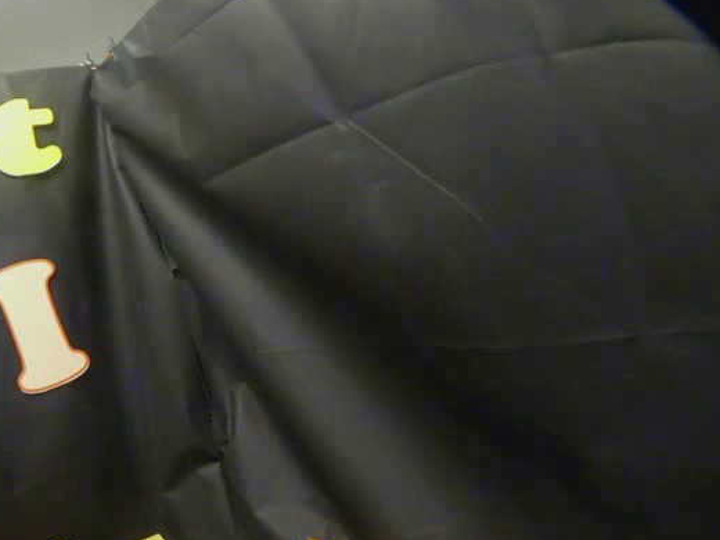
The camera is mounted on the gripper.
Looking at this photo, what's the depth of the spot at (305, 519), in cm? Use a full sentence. The spot at (305, 519) is at a depth of 71.4 cm.
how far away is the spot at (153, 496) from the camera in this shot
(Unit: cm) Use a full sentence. Along the camera's viewing axis, the spot at (153, 496) is 79.0 cm out.
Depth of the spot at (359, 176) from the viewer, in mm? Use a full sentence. The camera is separated from the spot at (359, 176) by 594 mm.
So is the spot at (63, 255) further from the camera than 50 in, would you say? No
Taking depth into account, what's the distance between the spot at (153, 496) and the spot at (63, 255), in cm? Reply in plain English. Straight-line distance, the spot at (153, 496) to the spot at (63, 255): 67.6 cm.
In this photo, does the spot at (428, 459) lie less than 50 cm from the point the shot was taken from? No
